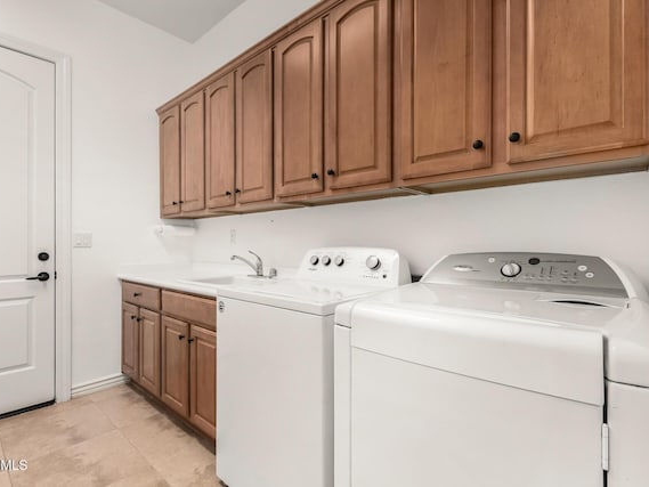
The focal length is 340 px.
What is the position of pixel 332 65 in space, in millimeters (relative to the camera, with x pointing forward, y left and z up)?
(1576, -34, 819)

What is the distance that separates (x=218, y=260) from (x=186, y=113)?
115cm

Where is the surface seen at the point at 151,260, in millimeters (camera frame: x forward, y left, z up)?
(2821, 1461, -143)

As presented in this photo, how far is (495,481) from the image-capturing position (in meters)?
0.75

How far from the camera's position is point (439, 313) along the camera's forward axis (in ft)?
2.80

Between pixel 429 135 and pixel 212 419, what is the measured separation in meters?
1.64

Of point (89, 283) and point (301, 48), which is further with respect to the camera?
point (89, 283)

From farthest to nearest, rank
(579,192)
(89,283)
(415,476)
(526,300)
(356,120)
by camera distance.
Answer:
(89,283) > (356,120) > (579,192) > (526,300) > (415,476)

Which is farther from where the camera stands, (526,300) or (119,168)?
(119,168)

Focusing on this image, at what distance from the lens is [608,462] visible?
64 cm

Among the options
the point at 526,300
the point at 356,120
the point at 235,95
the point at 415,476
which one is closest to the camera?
the point at 415,476

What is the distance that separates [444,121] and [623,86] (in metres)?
0.48

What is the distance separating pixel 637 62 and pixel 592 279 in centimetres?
61

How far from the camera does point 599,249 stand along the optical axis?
1221 millimetres

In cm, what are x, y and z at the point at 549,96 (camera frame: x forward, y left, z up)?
(106, -67, 44)

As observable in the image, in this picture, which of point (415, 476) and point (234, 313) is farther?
point (234, 313)

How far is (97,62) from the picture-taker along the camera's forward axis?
2540 mm

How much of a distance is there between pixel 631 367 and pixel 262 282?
1.59 metres

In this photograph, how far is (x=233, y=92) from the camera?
2098 millimetres

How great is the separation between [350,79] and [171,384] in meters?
1.92

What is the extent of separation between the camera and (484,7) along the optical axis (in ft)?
3.81

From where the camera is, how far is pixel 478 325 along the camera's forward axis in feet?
2.55

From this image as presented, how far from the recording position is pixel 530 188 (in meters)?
1.35
